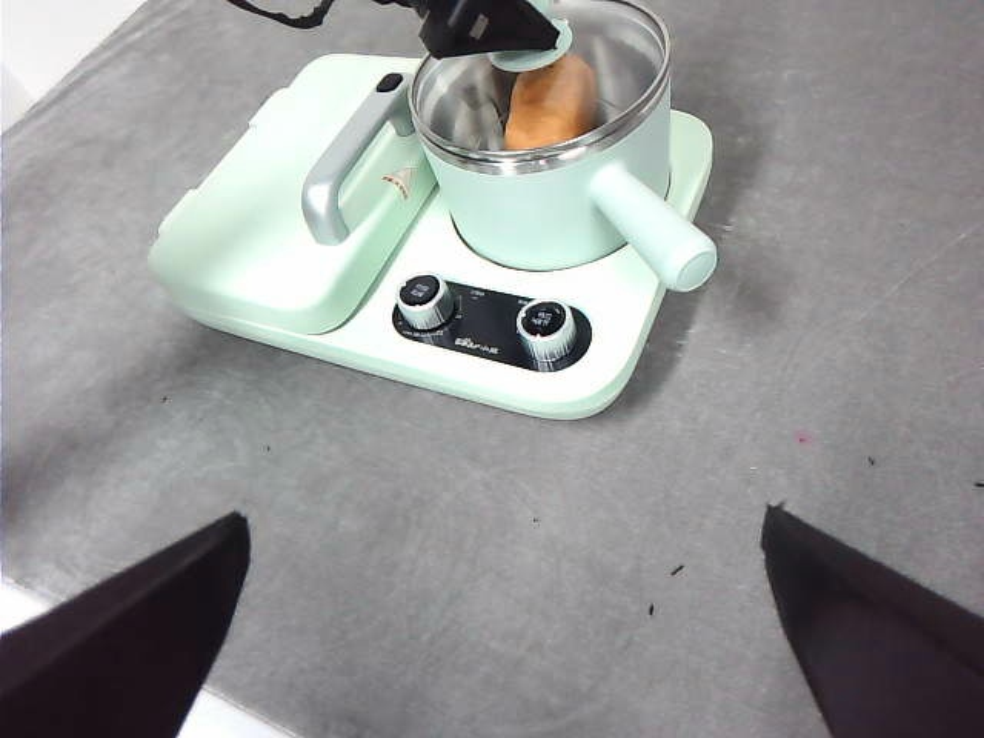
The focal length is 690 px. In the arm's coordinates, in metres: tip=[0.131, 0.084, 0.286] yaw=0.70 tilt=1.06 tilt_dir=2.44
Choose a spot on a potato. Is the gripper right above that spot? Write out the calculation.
Potato: at (551, 102)
Where the gripper would land: below the image
Gap right in the image: about -0.006 m
Gap up in the image: about 0.327 m
Image right, in the arm's axes = (cos(yaw), sin(yaw)) = (cos(0.70), sin(0.70)) = (0.765, 0.644)
Image up, in the arm's axes = (-sin(yaw), cos(yaw)) = (-0.644, 0.765)
Move = gap right * image right + gap up * image up = -0.006 * (0.765, 0.644) + 0.327 * (-0.644, 0.765) = (-0.215, 0.246) m
New position = tip + move = (0.131, 0.084) + (-0.215, 0.246) = (-0.084, 0.330) m
Length of the move = sqrt((-0.215)^2 + 0.246^2) = 0.327 m
Lined up (within 0.02 m)? 0.327 >= 0.02, so no
